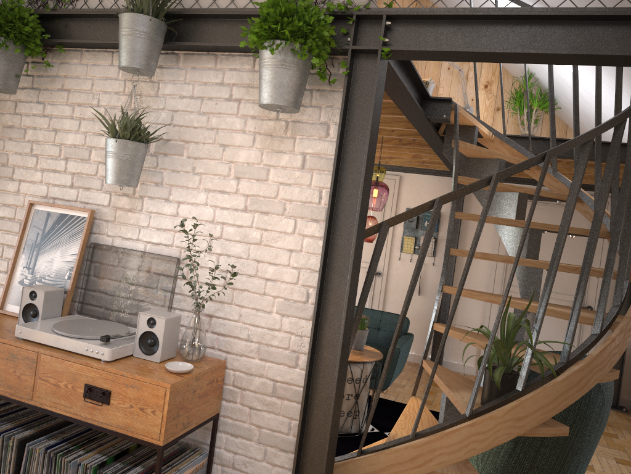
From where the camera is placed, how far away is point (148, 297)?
2.58 metres

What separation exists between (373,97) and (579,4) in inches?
90.1

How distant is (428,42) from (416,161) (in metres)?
3.92

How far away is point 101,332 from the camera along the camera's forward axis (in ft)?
7.74

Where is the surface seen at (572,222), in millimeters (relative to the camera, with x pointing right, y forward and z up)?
(2969, 6316, -101)

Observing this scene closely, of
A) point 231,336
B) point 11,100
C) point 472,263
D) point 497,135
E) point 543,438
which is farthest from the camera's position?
point 472,263

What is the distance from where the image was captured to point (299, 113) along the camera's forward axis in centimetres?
240

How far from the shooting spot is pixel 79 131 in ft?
9.20

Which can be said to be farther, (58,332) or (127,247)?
(127,247)

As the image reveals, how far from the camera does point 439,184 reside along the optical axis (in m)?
6.85

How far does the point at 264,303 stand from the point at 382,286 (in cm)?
474

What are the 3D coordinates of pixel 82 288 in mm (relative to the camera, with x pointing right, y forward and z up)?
(-1146, 2690, -368)

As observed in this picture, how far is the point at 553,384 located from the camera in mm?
2321

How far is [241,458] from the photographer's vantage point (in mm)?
2415

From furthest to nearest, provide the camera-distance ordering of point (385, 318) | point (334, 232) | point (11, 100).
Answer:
point (385, 318) → point (11, 100) → point (334, 232)

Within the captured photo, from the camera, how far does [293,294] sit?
2.37 meters

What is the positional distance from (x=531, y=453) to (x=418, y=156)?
3.12 m

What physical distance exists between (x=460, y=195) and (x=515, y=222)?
1.18 m

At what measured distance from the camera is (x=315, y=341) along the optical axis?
2.26 meters

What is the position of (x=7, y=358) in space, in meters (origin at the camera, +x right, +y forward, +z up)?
(-1.30, 2.29, -0.61)

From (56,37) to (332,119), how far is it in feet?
5.17
